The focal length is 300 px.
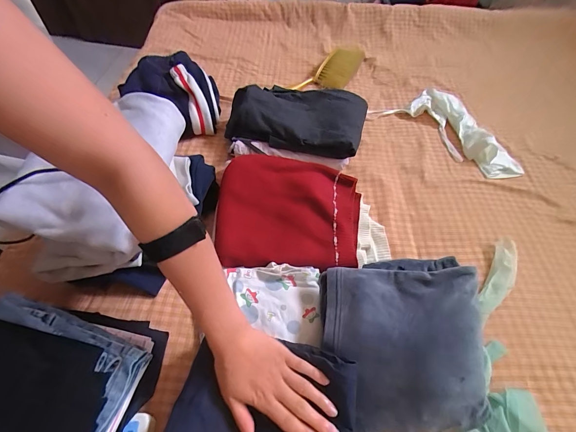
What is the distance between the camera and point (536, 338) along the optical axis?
1.529 feet

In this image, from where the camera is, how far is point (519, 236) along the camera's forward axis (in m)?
0.59

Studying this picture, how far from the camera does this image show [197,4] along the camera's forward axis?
1020mm

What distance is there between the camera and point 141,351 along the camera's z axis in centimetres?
37.6

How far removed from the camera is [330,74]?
867 mm

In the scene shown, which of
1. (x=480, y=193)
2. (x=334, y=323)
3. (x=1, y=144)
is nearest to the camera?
(x=334, y=323)

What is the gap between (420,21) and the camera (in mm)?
1046

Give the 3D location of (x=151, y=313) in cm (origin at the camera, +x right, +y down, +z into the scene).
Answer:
(-21.8, 15.6, 48.0)

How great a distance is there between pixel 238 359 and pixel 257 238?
203mm

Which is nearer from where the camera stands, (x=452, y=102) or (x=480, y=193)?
(x=480, y=193)

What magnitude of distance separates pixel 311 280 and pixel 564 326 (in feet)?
1.36

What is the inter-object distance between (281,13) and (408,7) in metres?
0.45

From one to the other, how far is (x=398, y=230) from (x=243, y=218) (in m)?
0.30

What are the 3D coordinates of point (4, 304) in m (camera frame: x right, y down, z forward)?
(-0.358, 0.111, 0.377)

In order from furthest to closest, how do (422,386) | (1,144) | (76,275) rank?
(1,144), (76,275), (422,386)

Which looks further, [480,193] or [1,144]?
[1,144]

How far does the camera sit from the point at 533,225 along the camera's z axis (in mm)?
607

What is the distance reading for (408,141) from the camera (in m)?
0.74

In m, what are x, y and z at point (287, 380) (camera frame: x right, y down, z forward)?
(-0.001, 0.197, 0.358)

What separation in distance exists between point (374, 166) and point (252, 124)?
0.29 meters

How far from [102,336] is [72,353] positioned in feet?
0.16

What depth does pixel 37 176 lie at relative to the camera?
389 mm
